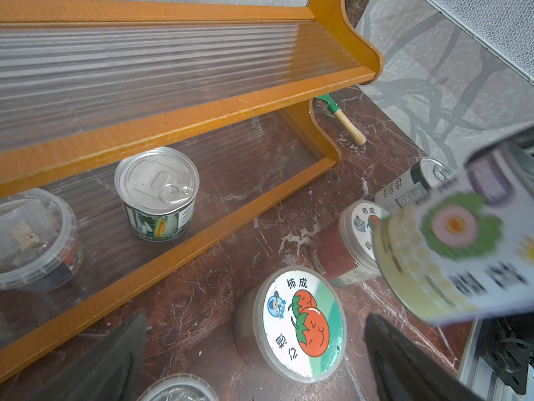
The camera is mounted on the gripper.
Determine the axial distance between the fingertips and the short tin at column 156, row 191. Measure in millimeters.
~130 millimeters.
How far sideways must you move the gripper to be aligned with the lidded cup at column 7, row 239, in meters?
Left by 0.172 meters.
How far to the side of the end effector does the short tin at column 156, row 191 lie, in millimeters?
Left by 91 millimeters.
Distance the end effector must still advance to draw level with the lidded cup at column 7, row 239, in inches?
~2.6 inches.
